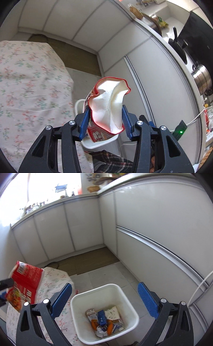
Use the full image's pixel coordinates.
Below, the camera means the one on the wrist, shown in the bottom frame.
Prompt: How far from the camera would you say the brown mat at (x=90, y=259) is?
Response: Approximately 975 millimetres

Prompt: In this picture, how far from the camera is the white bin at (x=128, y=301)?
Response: Approximately 280 millimetres

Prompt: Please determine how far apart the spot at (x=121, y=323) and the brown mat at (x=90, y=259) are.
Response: Approximately 765 millimetres

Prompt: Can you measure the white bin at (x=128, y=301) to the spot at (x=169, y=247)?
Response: Approximately 276 millimetres

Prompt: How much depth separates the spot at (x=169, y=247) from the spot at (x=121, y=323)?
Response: Approximately 108 millimetres

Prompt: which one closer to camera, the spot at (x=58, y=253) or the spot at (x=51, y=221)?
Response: The spot at (x=51, y=221)

